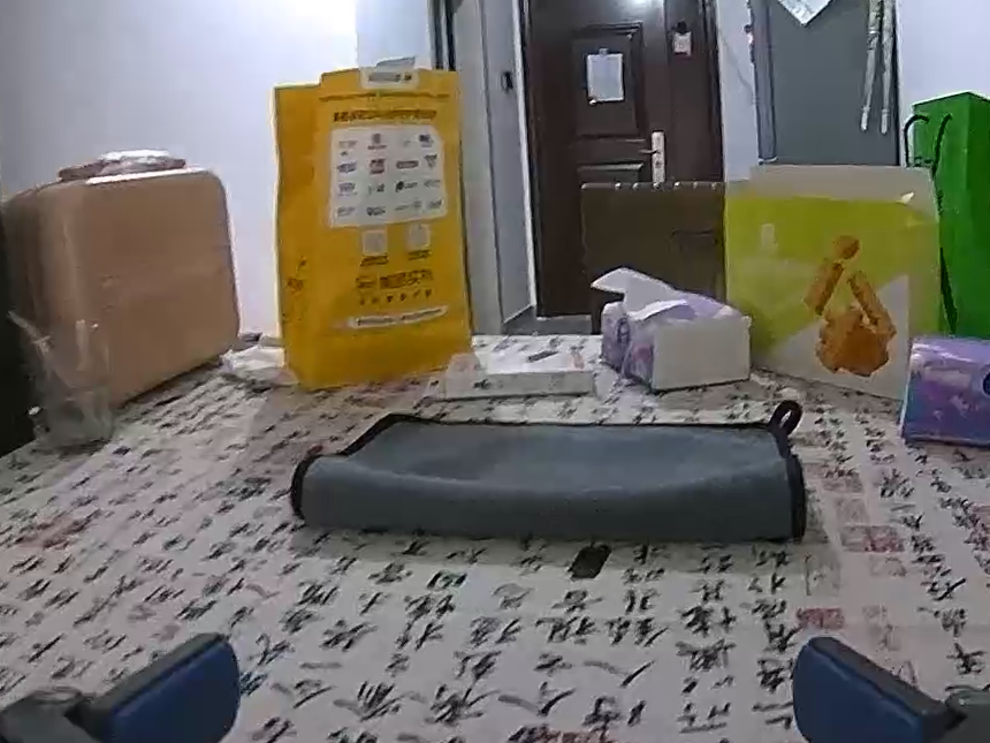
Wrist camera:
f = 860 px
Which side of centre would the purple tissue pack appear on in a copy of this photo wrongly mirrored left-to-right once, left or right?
left
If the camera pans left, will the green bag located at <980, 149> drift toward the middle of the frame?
no
